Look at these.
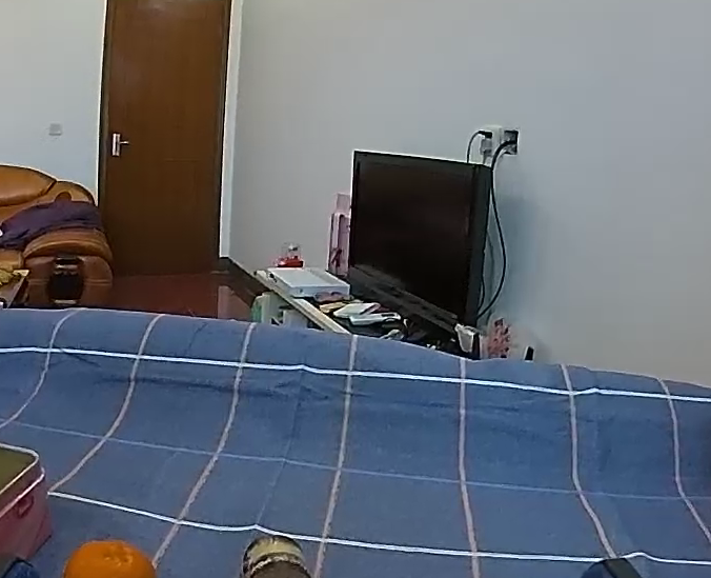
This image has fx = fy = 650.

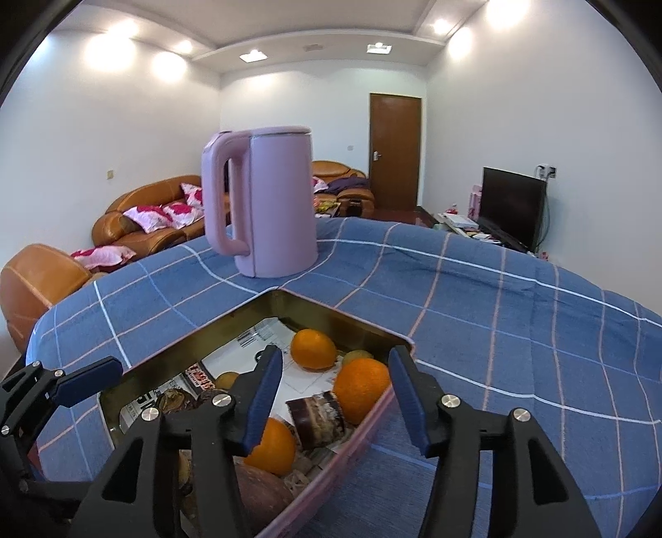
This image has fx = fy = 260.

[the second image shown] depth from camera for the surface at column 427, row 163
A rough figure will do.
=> 3.6m
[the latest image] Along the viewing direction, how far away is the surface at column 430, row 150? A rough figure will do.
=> 3.4m
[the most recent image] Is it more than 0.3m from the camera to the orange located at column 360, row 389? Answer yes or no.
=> no
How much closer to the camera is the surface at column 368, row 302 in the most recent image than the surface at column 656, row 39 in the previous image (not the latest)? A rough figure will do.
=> 1.0m
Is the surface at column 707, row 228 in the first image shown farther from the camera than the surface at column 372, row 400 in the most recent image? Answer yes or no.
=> yes
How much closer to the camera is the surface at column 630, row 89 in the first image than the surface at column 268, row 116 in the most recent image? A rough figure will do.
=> 2.1m
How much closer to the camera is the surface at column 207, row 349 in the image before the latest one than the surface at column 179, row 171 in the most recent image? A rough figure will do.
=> 2.3m
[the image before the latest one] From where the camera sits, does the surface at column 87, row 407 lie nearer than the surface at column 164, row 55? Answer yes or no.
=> yes
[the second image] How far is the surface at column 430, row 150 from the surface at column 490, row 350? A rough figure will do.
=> 4.1m
